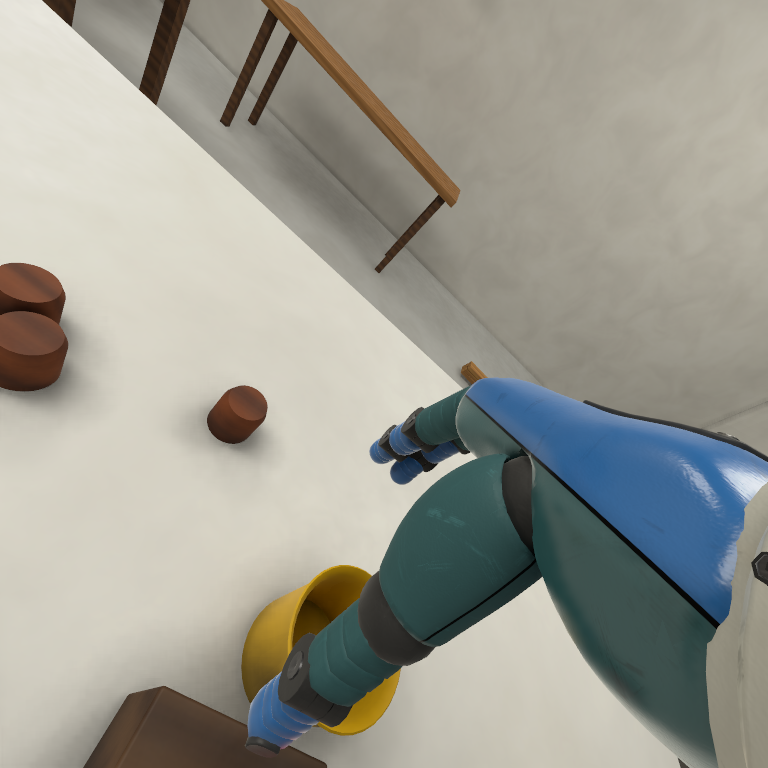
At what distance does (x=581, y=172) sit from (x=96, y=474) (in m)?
3.766

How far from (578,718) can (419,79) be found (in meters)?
3.727

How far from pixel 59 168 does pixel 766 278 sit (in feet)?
15.109

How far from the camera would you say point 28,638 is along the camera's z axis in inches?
7.57

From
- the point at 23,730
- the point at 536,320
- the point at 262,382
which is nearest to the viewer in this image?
the point at 23,730

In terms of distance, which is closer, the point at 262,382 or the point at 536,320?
the point at 262,382

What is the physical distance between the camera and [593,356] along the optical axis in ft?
12.826

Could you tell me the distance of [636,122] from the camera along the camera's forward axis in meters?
2.788

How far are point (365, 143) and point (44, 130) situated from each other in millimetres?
3418

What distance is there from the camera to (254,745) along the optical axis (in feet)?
0.344

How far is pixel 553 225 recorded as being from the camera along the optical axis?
3.296m

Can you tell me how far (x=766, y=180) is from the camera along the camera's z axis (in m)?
2.816

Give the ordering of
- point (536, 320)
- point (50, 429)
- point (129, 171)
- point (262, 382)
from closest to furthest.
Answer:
point (50, 429) → point (262, 382) → point (129, 171) → point (536, 320)

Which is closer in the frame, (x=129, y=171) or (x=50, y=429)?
(x=50, y=429)

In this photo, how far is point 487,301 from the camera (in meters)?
3.818

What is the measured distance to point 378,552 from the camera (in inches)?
14.42

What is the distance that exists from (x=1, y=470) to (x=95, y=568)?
80mm

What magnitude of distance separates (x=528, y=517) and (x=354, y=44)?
12.706 feet

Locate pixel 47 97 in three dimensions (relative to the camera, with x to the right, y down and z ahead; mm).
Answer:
(-362, -308, 401)

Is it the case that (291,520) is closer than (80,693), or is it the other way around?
(80,693)

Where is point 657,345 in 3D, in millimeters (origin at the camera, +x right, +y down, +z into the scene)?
(2717, -383, 3700)

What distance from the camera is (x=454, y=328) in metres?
3.388

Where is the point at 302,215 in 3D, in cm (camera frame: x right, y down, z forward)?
(-57.4, -118.7, 262.4)
